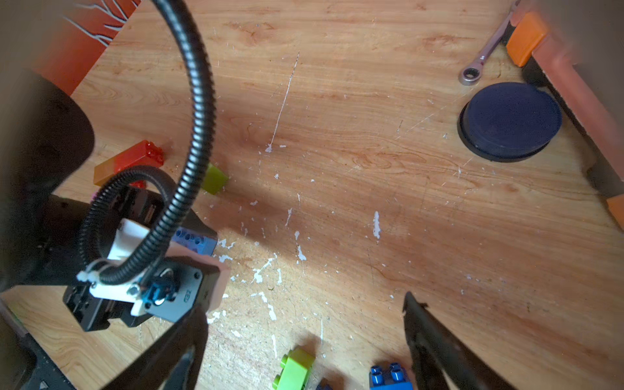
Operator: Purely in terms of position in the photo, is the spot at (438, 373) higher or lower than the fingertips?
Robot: The spot at (438, 373) is lower in the photo.
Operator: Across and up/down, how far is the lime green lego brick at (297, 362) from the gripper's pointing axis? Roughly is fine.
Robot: Aligning the claw with the lime green lego brick at (297, 362) in the end effector's frame takes 1 cm left and 13 cm down.
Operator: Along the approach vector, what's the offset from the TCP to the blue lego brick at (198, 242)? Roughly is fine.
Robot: The remaining forward travel before the fingers are even with the blue lego brick at (198, 242) is 6 cm.
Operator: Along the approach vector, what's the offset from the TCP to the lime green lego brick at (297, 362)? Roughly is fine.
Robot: The remaining forward travel before the fingers are even with the lime green lego brick at (297, 362) is 5 cm.
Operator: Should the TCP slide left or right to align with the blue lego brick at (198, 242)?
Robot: The blue lego brick at (198, 242) lies to the gripper's left.
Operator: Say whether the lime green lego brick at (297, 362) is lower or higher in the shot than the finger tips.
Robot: In the shot, the lime green lego brick at (297, 362) appears lower than the finger tips.
